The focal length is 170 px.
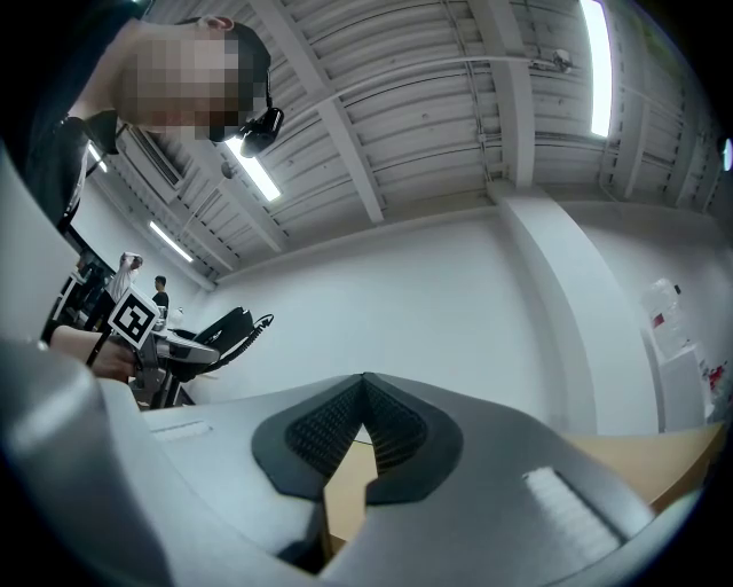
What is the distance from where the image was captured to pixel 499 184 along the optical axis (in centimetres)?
136.8

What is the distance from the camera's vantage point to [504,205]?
4.087ft

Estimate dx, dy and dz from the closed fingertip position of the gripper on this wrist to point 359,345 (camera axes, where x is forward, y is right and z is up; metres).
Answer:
(1.231, -0.059, -0.374)

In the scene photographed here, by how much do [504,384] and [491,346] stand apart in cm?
24.6

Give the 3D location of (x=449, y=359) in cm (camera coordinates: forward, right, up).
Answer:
(101.9, 53.1, -43.7)

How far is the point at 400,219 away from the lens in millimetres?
1811

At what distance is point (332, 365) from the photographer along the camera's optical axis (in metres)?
1.329

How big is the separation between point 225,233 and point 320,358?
3.137 meters

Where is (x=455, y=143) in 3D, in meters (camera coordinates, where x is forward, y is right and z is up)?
(1.288, 0.864, 1.458)

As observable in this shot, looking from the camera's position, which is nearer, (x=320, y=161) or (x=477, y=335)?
(x=477, y=335)

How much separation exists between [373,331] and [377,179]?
5.377 feet

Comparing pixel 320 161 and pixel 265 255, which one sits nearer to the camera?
pixel 320 161

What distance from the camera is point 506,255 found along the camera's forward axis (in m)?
1.204

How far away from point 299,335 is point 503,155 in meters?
2.766

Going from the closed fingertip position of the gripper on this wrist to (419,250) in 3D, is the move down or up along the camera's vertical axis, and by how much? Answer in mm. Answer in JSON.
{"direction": "up", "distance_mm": 451}

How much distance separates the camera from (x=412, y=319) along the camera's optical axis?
1274mm

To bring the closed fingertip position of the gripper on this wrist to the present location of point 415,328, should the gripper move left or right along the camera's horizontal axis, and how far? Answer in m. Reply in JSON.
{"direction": "right", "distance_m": 0.357}

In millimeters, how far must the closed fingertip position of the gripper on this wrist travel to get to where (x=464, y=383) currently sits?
1111

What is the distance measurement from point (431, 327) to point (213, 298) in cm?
439.5

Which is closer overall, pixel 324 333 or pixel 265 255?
pixel 324 333

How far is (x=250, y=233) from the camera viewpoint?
2.621 m

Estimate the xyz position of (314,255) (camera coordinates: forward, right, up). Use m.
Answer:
(2.284, -0.725, 0.503)

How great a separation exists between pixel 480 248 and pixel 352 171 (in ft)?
4.521

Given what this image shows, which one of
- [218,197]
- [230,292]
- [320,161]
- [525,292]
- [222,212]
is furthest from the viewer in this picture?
[230,292]

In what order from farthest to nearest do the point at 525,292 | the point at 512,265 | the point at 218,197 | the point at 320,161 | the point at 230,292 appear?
the point at 230,292
the point at 218,197
the point at 320,161
the point at 512,265
the point at 525,292

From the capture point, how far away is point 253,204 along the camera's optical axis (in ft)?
6.714

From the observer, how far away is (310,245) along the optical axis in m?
2.254
